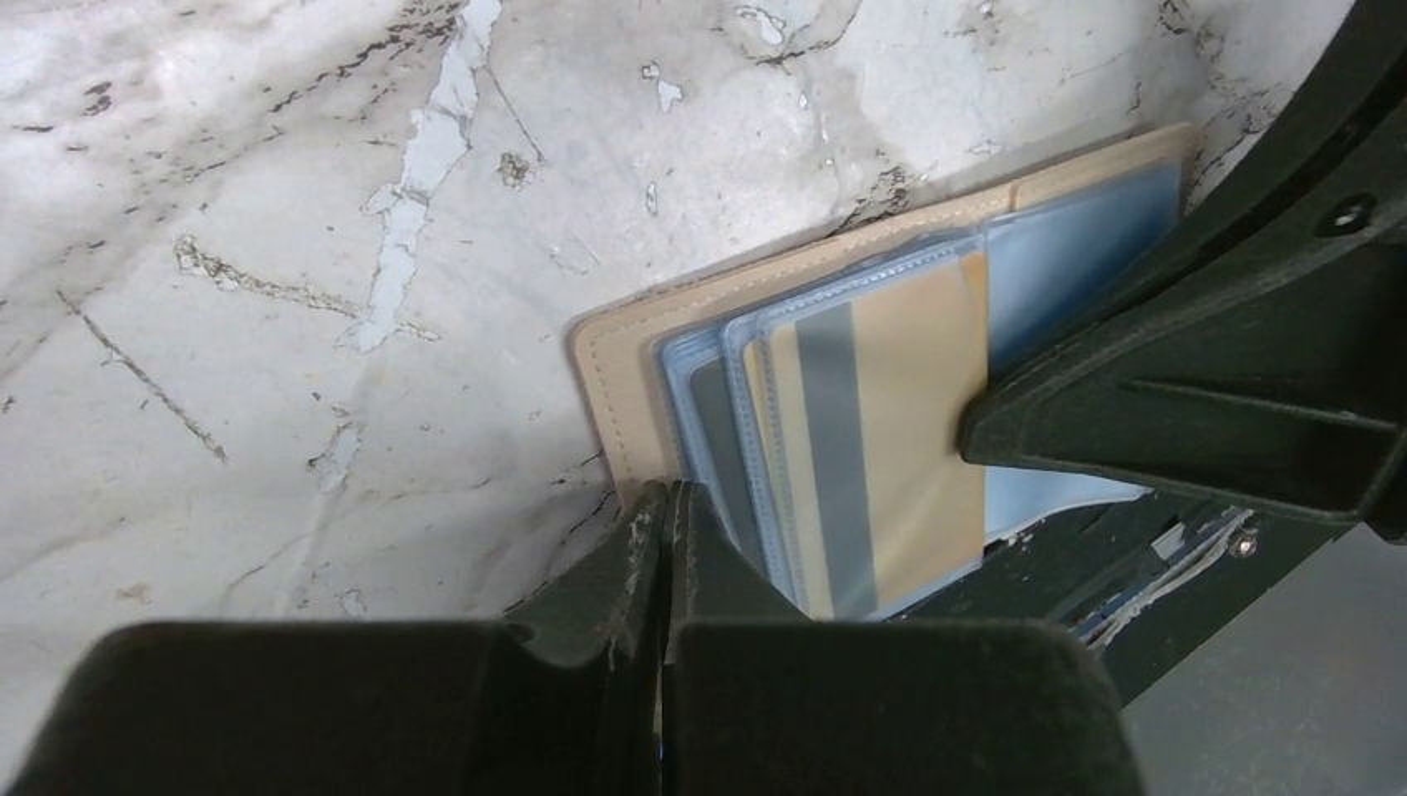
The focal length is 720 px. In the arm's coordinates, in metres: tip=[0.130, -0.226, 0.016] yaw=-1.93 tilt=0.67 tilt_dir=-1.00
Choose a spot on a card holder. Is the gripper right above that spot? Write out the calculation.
Card holder: pixel (606, 373)
Where the gripper would land: (662, 483)
Offset right in the picture ≈ -0.012 m
Offset up in the picture ≈ 0.027 m
Picture right, in the arm's axes = (cos(yaw), sin(yaw)) = (cos(-1.93), sin(-1.93)) = (-0.352, -0.936)
Picture up, in the arm's axes = (-sin(yaw), cos(yaw)) = (0.936, -0.352)
Move = offset right * picture right + offset up * picture up = -0.012 * (-0.352, -0.936) + 0.027 * (0.936, -0.352) = (0.029, 0.002) m
Target = tip + move = (0.130, -0.226) + (0.029, 0.002) = (0.159, -0.224) m
Length of the move = sqrt(0.029^2 + 0.002^2) = 0.029 m
Lined up (within 0.02 m)? 0.029 >= 0.02, so no
